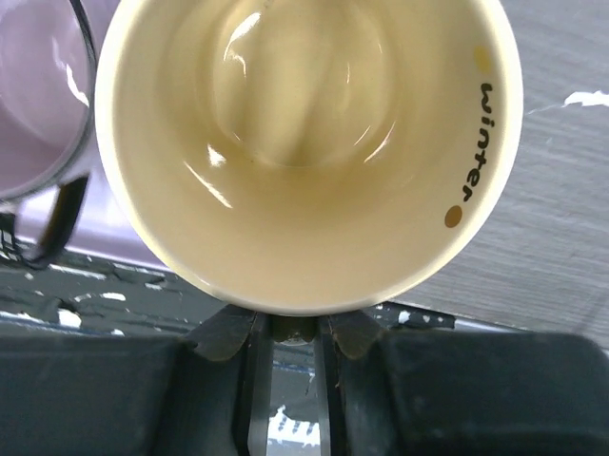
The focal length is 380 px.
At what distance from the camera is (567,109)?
0.21 m

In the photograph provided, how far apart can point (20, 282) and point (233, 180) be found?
0.17m

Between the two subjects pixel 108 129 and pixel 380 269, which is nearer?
pixel 108 129

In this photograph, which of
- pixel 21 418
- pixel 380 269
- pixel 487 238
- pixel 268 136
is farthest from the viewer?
pixel 487 238

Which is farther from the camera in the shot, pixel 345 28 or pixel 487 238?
pixel 487 238

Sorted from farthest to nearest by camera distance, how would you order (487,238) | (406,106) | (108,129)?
(487,238) → (406,106) → (108,129)

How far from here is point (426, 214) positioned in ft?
0.32

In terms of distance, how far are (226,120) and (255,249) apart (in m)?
0.06

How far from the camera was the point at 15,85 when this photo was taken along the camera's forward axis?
0.18m

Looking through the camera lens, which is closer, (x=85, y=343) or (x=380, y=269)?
(x=85, y=343)

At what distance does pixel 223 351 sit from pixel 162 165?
0.177 feet

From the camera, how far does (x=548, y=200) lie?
229 mm

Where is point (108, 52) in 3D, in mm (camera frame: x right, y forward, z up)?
(-36, 69, 34)

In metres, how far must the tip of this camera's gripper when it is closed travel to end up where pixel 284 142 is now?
0.06

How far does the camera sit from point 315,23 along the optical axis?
13.9 cm

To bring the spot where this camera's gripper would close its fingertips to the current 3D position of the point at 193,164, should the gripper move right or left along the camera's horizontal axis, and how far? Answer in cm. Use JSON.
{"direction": "left", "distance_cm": 3.1}

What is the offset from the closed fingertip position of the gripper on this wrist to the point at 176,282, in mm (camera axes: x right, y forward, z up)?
(-73, 80, -13)

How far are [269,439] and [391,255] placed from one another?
240 millimetres

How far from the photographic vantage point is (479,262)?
24.0 cm

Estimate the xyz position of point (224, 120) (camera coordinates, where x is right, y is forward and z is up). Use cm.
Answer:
(-2.9, 14.6, 4.4)

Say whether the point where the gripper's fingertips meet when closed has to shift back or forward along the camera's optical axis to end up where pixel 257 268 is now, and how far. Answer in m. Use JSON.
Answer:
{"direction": "back", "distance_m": 0.048}

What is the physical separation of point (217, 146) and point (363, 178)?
2.15 inches

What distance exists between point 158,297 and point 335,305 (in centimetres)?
17.0

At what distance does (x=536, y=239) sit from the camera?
23.8 cm

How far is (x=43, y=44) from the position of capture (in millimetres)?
172

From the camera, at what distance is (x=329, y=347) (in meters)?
0.08

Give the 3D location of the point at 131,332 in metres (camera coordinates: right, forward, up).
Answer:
(-0.108, 0.239, -0.064)
